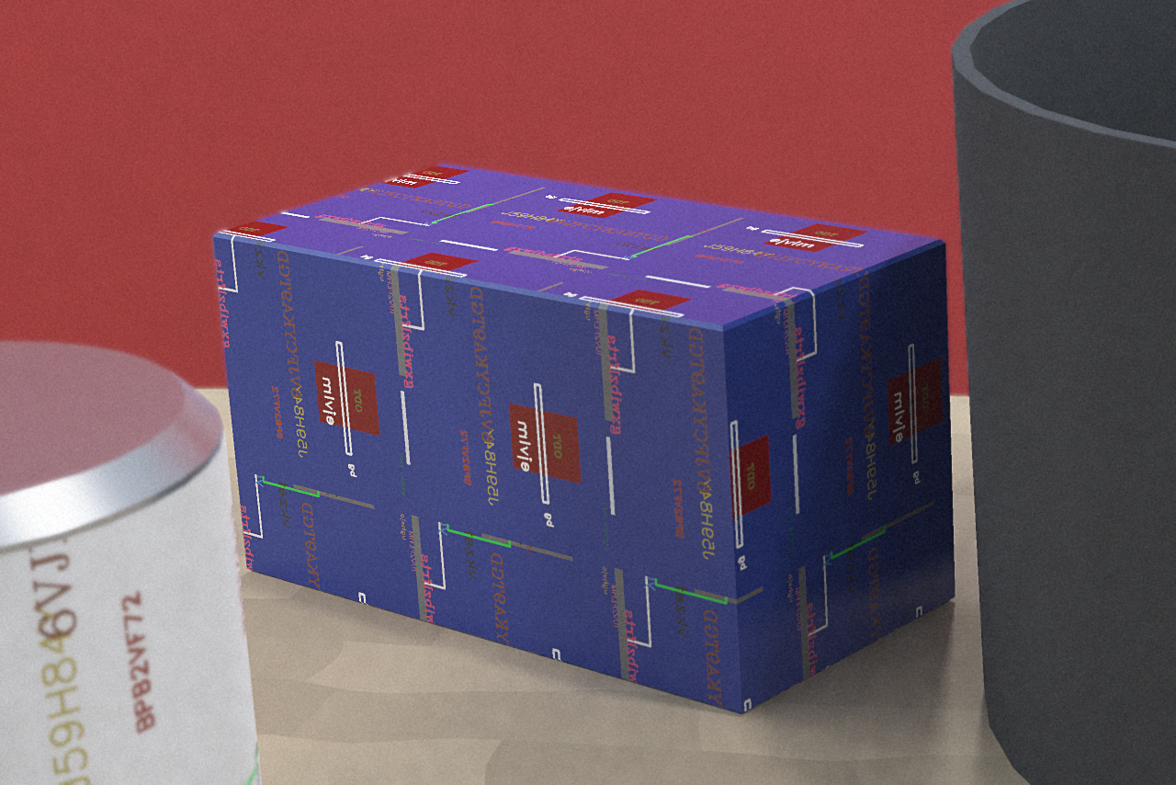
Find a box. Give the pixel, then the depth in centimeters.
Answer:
[596,423], 52.3 centimeters

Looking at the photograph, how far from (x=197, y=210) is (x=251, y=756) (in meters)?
2.68

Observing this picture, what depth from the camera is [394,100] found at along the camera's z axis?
9.660 feet

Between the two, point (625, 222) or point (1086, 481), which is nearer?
point (1086, 481)

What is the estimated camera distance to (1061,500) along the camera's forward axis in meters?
0.46

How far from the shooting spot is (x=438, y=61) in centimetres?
292.6

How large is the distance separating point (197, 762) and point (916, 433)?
0.23 m

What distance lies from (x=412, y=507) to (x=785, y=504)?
8.1 cm

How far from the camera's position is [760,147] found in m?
2.91

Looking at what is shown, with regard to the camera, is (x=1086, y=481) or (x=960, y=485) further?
(x=960, y=485)

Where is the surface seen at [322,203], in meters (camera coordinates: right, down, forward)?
(-0.054, -0.038, 0.598)

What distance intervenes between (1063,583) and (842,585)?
0.08 meters

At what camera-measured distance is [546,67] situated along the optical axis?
2.92 meters

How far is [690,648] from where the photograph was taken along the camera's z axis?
523mm

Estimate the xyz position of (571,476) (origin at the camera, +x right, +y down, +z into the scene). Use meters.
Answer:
(-0.003, 0.015, 0.531)

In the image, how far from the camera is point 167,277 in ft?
9.95

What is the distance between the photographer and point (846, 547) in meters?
0.53
